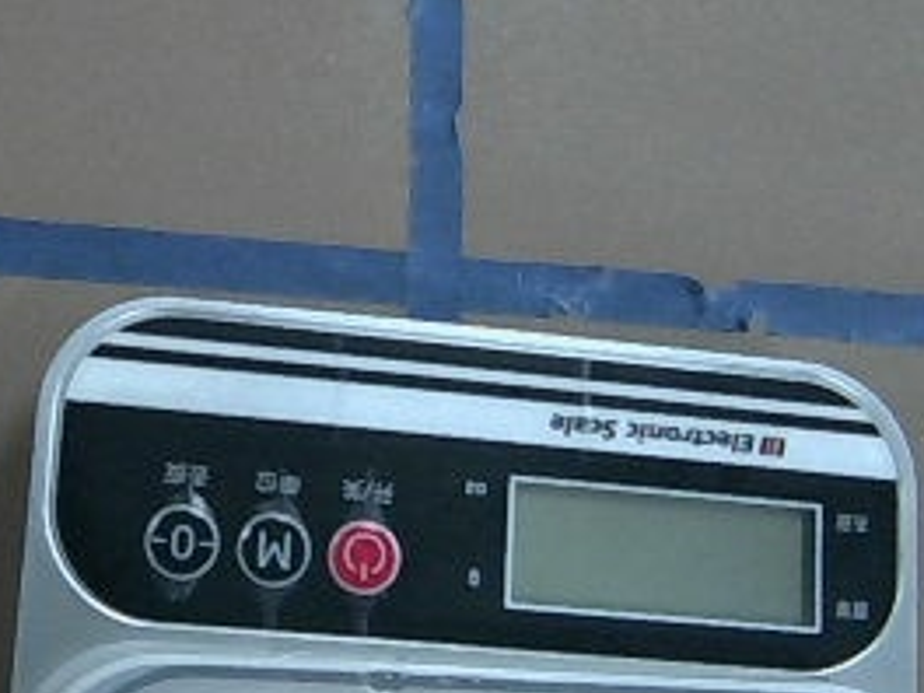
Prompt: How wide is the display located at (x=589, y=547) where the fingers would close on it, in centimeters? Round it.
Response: That'd be about 2 cm.

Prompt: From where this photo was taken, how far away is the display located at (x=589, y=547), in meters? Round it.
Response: Depth: 0.27 m.

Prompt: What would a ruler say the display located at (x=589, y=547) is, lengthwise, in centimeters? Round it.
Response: Probably 5 cm.

